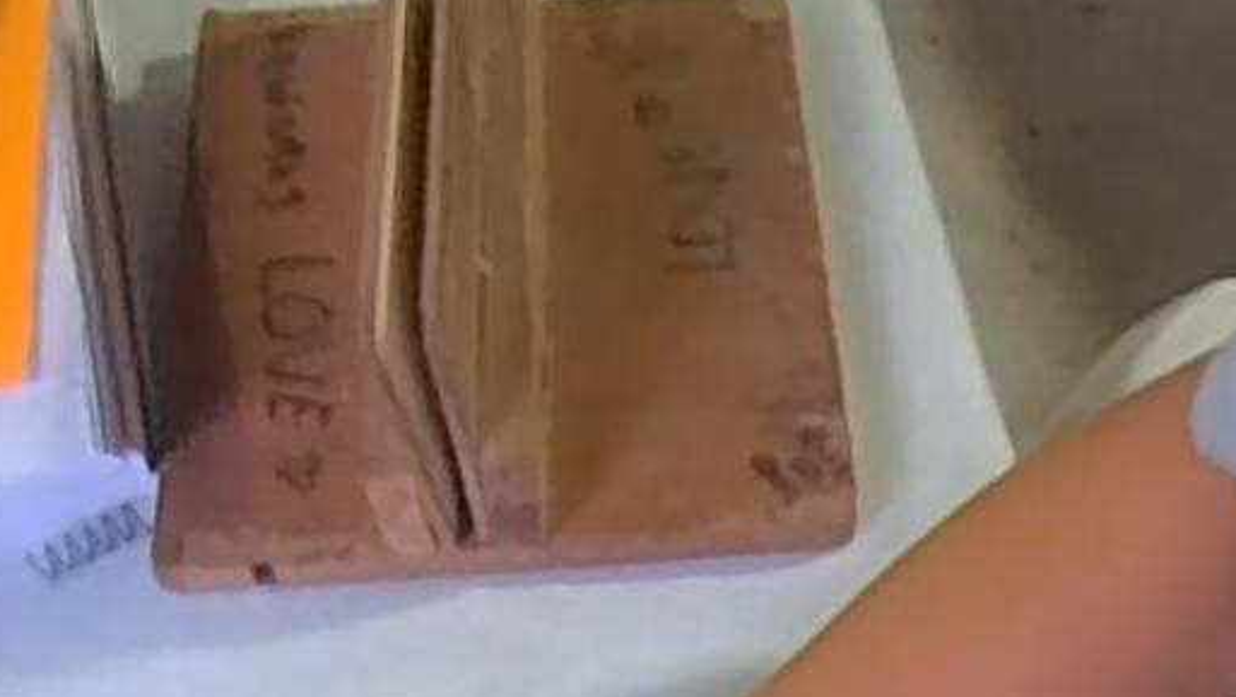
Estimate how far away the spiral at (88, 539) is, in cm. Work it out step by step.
Endpoints: (29, 570), (153, 513)
True span: about 4.1 cm
Apparent span = sqrt((153 - 29)^2 + (570 - 513)^2) = 136 px
Focal length: about 1720 px
Depth = focal length * true span / apparent span = 1720 * 4.1 / 136 = 51.9 cm
